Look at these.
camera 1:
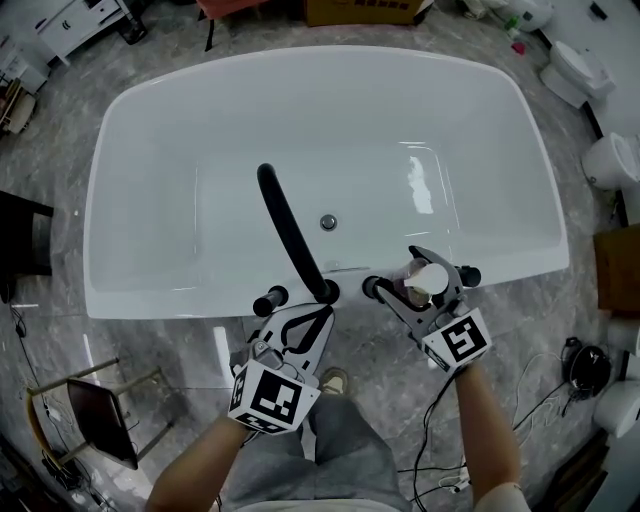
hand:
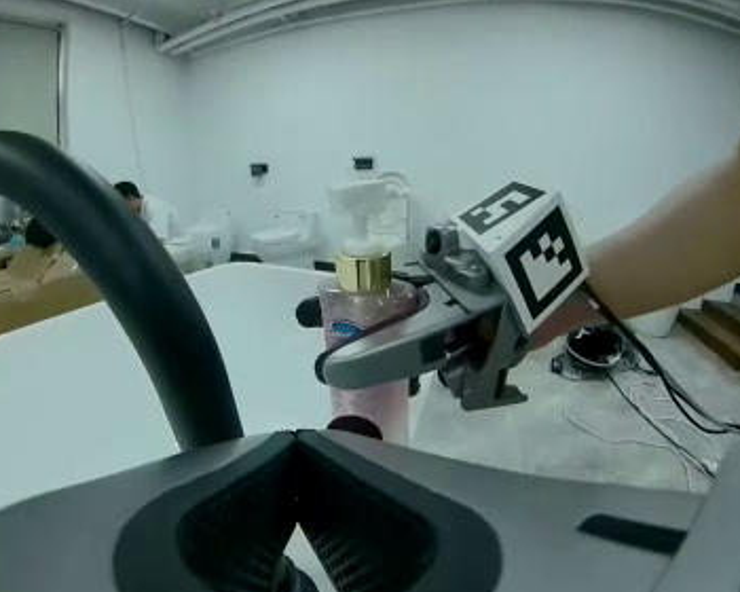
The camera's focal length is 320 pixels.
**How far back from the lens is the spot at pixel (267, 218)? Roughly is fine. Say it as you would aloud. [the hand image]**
ten feet

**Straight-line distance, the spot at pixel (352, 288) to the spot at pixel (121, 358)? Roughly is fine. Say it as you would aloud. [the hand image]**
two feet

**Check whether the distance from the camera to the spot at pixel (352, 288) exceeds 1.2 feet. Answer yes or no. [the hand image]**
no

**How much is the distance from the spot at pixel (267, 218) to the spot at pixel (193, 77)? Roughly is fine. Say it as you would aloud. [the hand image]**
seven feet

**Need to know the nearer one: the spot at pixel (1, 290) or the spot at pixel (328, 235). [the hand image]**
the spot at pixel (1, 290)

